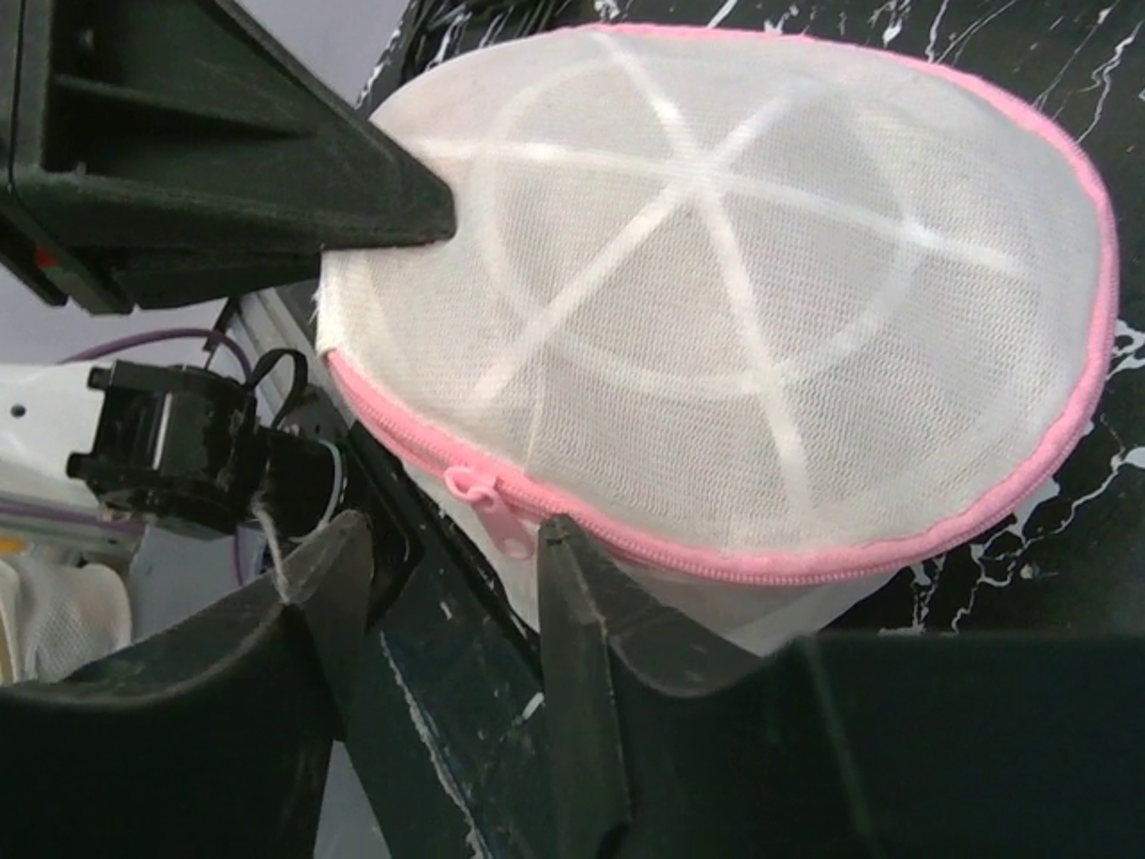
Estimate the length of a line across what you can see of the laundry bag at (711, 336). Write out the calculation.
Real size ≈ 15.2 cm
Opposite edges: (321, 290), (1101, 382)
Size in pixels = √((1101 − 321)² + (382 − 290)²) = 785 px
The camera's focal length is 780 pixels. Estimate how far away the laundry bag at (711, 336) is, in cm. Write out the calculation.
Depth = focal length × real size / size in pixels = 780 × 15.2 / 785 = 15.1 cm
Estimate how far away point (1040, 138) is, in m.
0.162
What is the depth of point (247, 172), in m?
0.159
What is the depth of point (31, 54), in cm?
14.0
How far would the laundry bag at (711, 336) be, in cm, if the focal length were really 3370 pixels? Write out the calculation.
Depth = focal length × real size / size in pixels = 3370 × 15.2 / 785 = 65.3 cm
